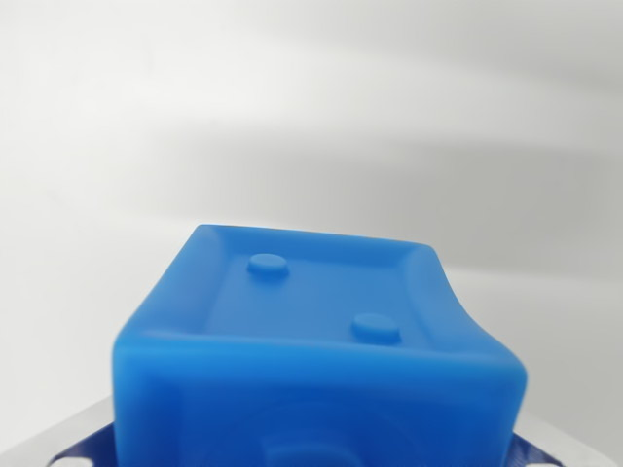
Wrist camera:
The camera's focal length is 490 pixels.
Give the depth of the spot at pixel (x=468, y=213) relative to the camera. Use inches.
9.0
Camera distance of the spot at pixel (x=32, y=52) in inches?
8.2
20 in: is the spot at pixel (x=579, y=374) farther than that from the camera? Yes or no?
No.
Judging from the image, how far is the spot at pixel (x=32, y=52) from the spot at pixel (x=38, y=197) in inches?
2.5
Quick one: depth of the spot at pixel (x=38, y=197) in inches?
8.9
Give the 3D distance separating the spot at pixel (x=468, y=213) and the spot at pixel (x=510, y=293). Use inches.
1.8
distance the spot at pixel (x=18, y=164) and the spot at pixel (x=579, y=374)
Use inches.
11.3
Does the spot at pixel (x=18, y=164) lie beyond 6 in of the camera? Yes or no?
Yes.
